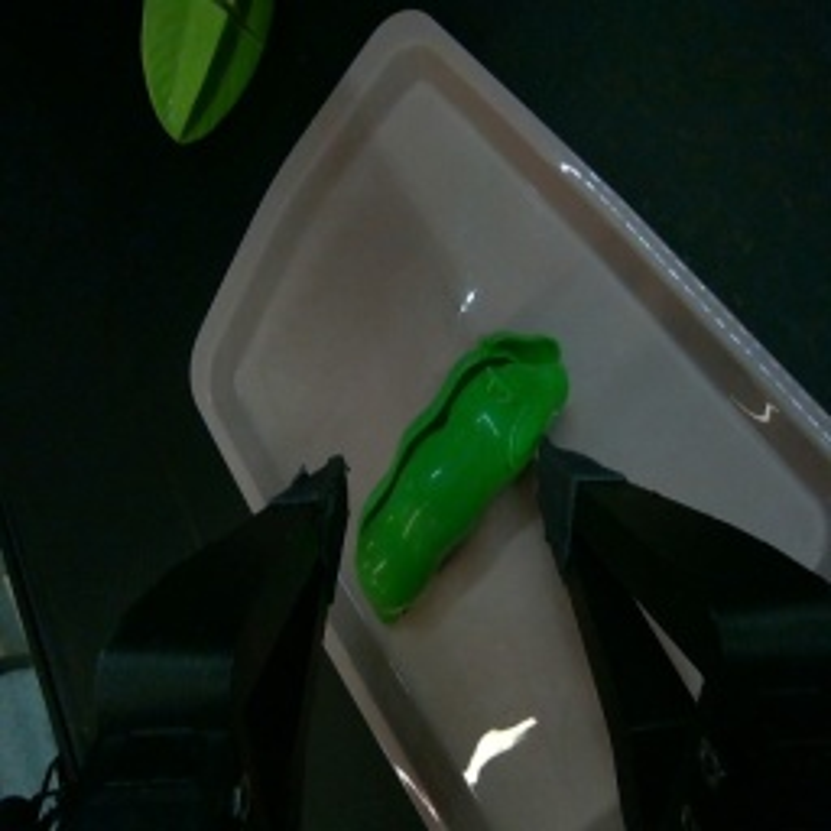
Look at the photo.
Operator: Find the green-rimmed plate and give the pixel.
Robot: I don't see the green-rimmed plate anywhere in the frame.
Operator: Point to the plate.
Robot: x=339, y=196
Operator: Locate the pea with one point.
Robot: x=462, y=475
